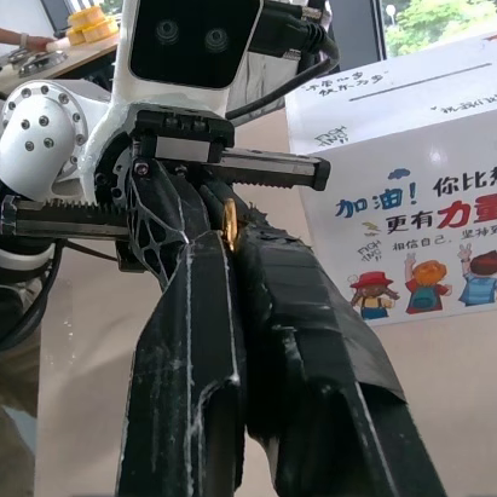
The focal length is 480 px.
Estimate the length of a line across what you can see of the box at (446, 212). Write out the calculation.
Real size ≈ 18.1 cm
Edges: (426, 51), (460, 314)
Apparent size = √((460 − 426)² + (314 − 51)²) = 265 px
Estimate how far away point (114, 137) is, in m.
0.17
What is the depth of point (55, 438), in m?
0.35
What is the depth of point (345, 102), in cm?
31.7
